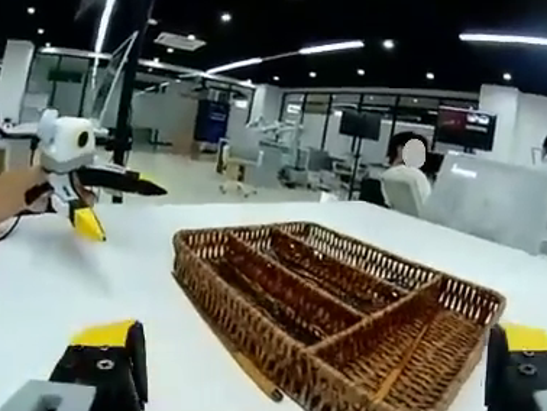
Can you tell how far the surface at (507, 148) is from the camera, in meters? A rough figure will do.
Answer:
3.80m
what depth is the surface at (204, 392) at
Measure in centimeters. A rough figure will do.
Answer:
20cm
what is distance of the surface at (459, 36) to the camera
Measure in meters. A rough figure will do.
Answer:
2.95m
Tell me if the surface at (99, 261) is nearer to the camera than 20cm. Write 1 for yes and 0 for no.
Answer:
0
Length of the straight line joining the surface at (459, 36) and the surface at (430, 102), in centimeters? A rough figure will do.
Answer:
204cm
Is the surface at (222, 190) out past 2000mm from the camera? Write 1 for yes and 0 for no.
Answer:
1
